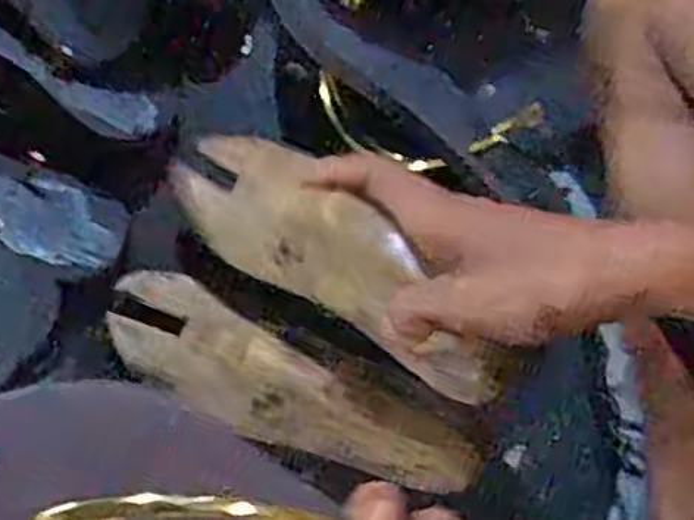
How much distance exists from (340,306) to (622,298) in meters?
0.148

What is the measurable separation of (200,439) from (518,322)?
22.6cm

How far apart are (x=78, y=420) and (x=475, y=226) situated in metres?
0.265

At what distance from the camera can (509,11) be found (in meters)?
0.573

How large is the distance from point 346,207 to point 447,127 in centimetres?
17.7

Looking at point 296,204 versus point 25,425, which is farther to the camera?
point 25,425

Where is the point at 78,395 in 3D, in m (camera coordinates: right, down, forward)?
(-0.157, 0.080, 0.524)

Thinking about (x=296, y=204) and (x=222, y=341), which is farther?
(x=222, y=341)

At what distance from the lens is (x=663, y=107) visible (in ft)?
1.552

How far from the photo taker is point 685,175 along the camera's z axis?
0.476m

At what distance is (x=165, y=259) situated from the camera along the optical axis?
561 mm

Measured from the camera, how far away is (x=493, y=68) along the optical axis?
1.899 ft

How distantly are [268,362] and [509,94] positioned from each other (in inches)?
9.04

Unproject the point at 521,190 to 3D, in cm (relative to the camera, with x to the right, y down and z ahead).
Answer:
(11.2, -4.5, 57.9)

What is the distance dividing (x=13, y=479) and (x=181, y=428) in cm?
9.5

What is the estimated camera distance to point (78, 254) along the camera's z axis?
21.79 inches

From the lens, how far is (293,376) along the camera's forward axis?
485mm

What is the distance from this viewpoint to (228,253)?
0.519 metres

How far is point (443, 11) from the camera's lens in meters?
0.580

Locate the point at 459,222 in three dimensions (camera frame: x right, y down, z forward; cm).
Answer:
(5.1, -1.7, 40.6)
